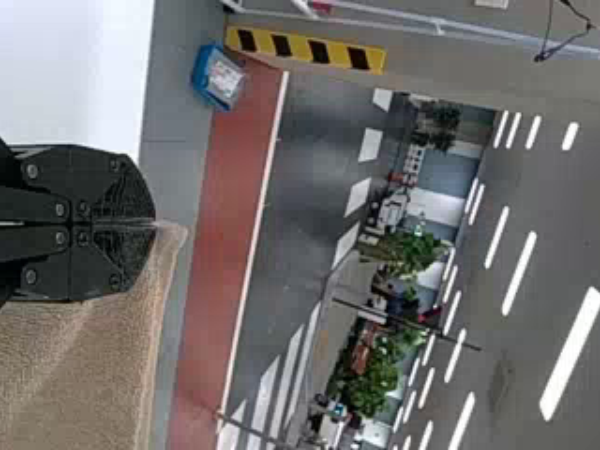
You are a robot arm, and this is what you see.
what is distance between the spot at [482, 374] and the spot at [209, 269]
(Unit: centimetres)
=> 528.3
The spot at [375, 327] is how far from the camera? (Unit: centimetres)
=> 1325.9
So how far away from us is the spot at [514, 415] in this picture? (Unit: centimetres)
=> 444.0
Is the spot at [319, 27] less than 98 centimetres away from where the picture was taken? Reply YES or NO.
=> NO
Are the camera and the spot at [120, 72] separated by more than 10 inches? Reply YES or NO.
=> YES
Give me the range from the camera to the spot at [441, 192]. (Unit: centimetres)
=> 1454.4
